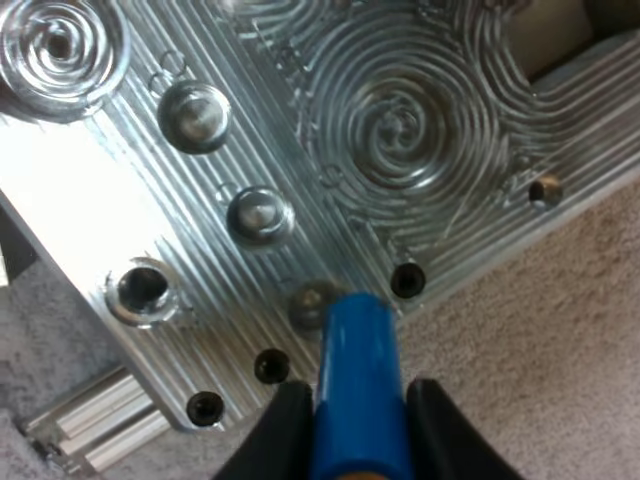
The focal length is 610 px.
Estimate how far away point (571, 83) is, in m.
0.172
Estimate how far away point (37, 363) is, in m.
0.218
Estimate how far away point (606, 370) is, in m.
0.258
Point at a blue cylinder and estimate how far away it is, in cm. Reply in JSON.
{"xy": [361, 435], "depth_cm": 8.8}
